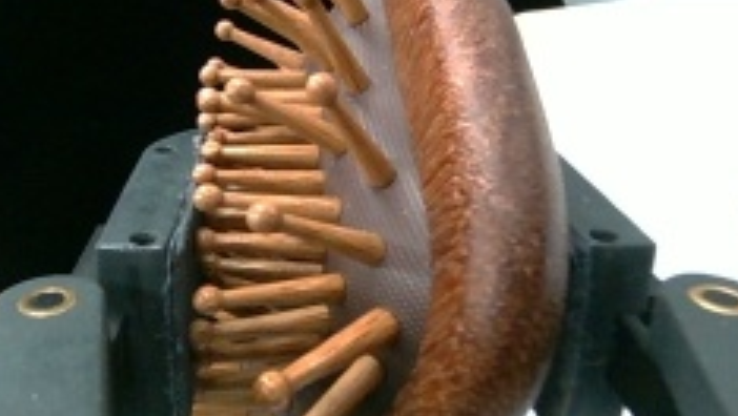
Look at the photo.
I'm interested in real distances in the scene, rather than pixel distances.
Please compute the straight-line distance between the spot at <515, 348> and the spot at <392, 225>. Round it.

Approximately 2 centimetres.

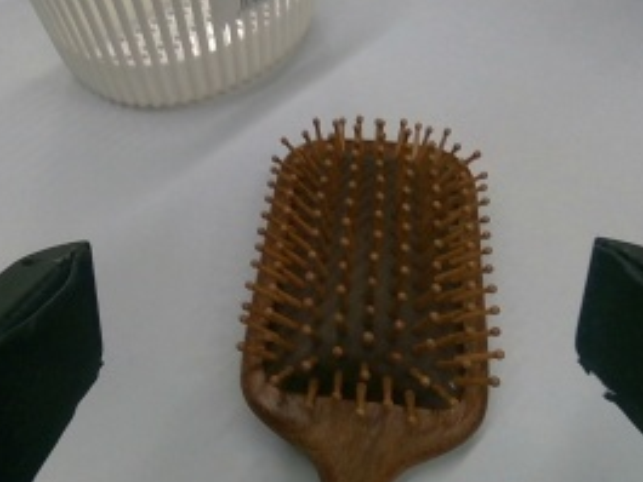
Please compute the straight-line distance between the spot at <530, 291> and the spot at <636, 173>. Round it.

Approximately 8 centimetres.

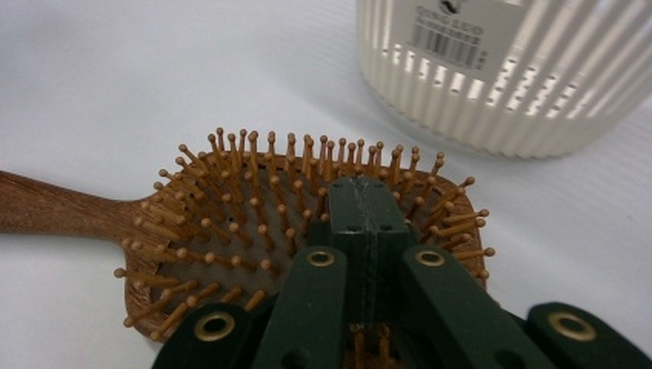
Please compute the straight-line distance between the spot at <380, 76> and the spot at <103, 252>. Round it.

Approximately 15 centimetres.

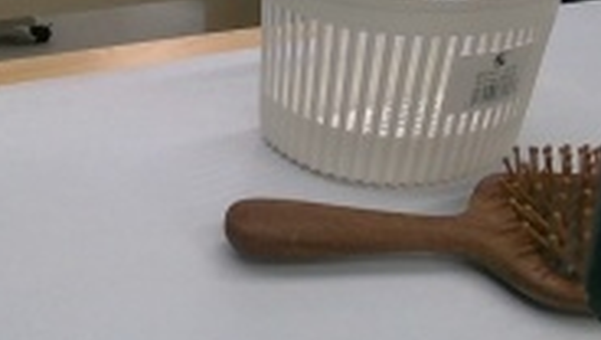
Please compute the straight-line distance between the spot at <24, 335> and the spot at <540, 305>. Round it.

Approximately 20 centimetres.

